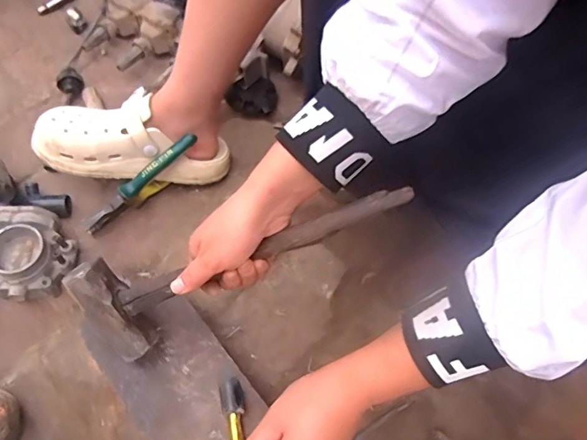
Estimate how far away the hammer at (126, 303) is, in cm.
43.8
